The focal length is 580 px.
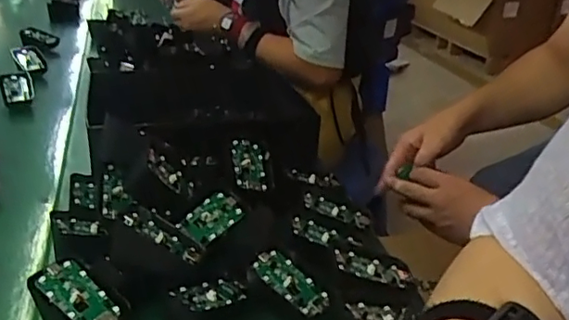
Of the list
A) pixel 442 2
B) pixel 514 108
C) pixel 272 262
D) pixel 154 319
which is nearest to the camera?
pixel 154 319

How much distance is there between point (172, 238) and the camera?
17.20 inches

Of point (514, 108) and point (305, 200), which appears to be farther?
point (514, 108)

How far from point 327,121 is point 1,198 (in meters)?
0.70

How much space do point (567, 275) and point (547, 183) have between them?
4.9 cm

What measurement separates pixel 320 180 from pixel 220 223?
0.472 feet

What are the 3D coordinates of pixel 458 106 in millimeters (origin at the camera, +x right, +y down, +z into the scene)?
(243, -75, 832)

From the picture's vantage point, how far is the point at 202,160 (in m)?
0.56

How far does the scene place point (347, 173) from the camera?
4.327 feet

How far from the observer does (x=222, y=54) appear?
3.200 feet

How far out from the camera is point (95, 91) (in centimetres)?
70.8

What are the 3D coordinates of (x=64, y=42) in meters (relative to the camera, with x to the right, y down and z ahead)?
(-0.420, -0.225, 1.089)

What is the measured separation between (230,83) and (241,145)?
26.8cm

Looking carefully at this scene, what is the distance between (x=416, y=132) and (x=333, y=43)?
253mm

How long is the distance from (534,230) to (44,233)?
16.18 inches

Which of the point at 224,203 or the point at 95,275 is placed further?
the point at 224,203

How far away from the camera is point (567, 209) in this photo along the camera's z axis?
11.25 inches

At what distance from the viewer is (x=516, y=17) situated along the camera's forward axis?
8.477 ft

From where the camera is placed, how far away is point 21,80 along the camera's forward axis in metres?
0.79

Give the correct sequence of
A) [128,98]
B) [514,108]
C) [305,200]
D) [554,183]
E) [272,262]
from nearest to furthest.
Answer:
[554,183]
[272,262]
[305,200]
[128,98]
[514,108]

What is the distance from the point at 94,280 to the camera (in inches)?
16.08

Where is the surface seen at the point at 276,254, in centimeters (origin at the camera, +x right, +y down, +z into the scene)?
(-0.6, 7.4, 45.3)

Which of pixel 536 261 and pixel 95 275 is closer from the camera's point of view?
pixel 536 261
